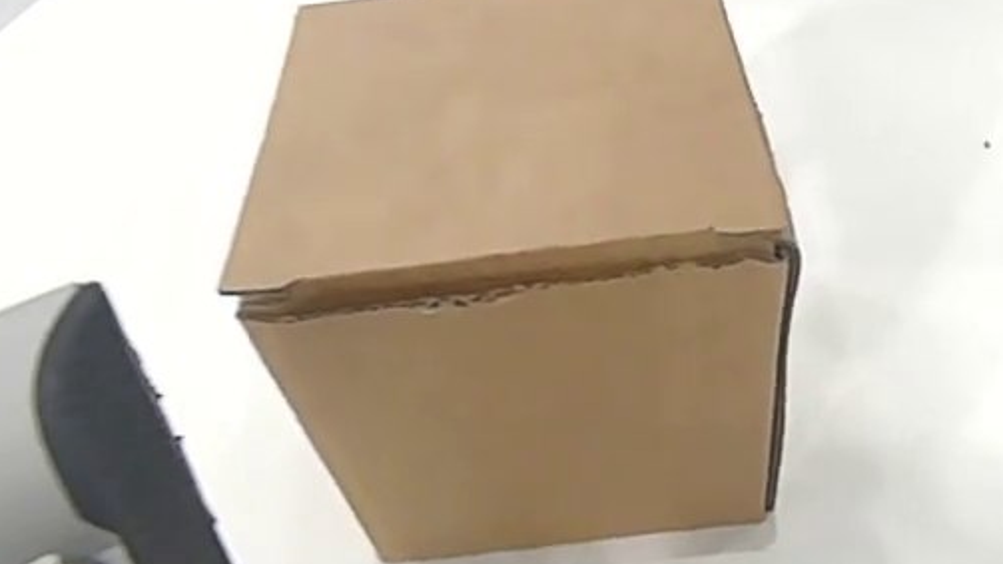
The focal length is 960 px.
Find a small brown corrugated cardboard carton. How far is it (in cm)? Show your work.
Position in the image: (513, 268)
Edges: (237, 295), (789, 232)
Size in the image = √((789 - 237)² + (295 - 232)²) = 556 px
Physical size ≈ 8.3 cm
Distance from the camera = focal length · physical size / size in the image = 960 · 8.3 / 556 = 14.3 cm
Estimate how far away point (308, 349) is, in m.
0.150
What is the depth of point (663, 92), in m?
0.160
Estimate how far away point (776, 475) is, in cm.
19.6
